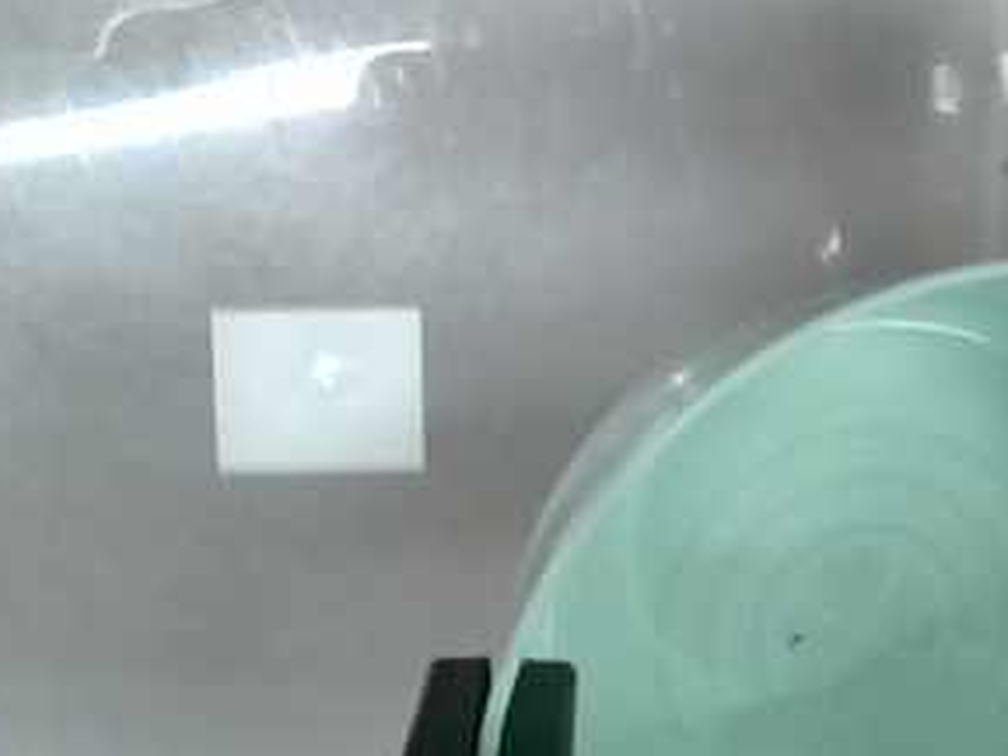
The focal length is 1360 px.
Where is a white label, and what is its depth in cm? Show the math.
Position in the image: (316, 386)
Edges: (215, 390), (421, 390)
Apparent size = 421 - 215 = 206 px
True size ≈ 4.5 cm
Depth = focal length * true size / apparent size = 1360 * 4.5 / 206 = 29.7 cm
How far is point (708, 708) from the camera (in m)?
0.193
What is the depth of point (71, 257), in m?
0.290
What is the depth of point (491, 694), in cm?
15.1
